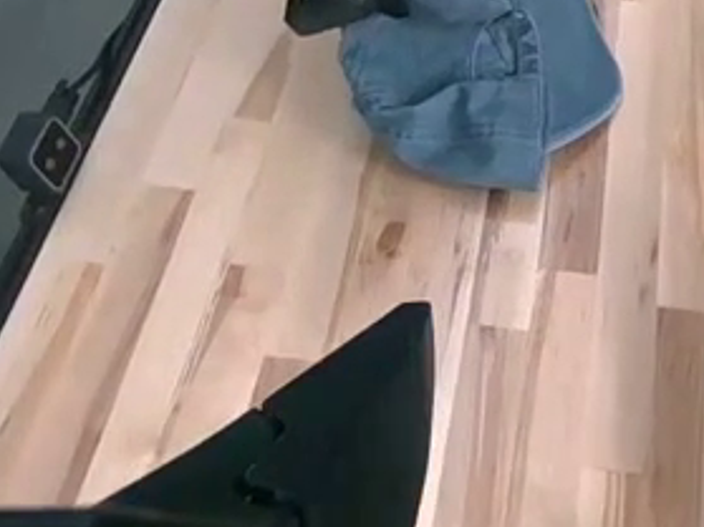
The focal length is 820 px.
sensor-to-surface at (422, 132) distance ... 23.8 inches
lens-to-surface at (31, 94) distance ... 74.1 inches
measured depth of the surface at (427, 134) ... 23.8 inches
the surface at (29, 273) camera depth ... 25.4 inches
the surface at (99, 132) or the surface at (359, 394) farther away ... the surface at (99, 132)
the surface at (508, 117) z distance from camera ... 23.1 inches
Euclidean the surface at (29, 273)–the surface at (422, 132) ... 11.8 inches
